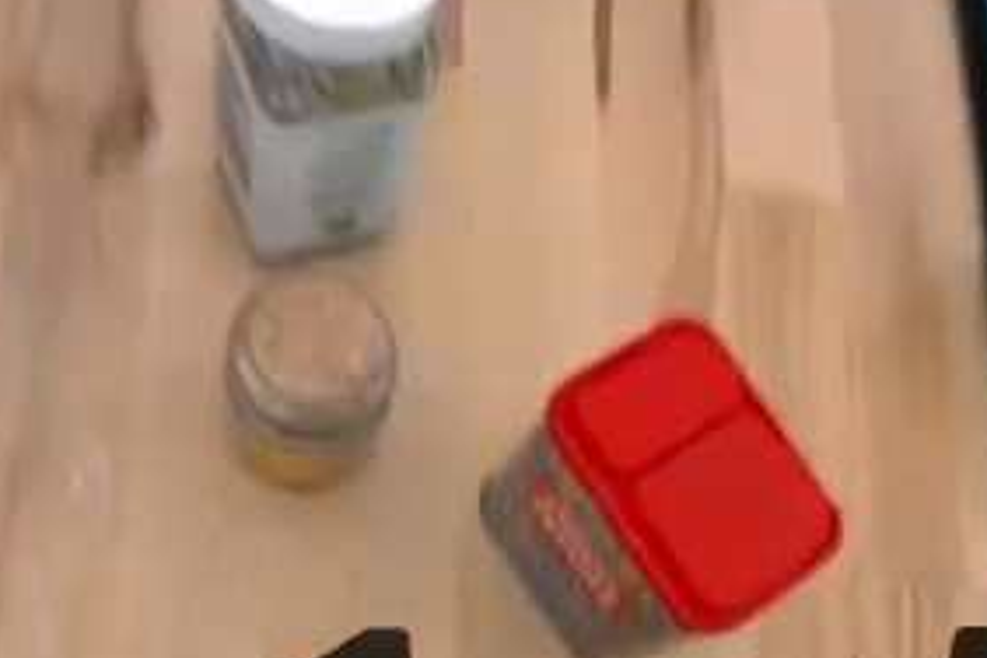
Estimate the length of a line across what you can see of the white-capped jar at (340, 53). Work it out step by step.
True span ≈ 4.7 cm
Edges: (223, 50), (436, 56)
Span in the image = √((436 − 223)² + (56 − 50)²) = 213 px
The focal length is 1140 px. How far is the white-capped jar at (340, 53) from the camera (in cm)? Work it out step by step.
Depth = focal length × true span ÷ span in the image = 1140 × 4.7 ÷ 213 = 25.2 cm
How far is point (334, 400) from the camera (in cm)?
26.2
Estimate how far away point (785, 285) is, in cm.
37.3
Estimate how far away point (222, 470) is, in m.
0.307
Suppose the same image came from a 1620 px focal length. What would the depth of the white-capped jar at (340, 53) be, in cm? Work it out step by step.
Depth = focal length × true span ÷ span in the image = 1620 × 4.7 ÷ 213 = 35.7 cm
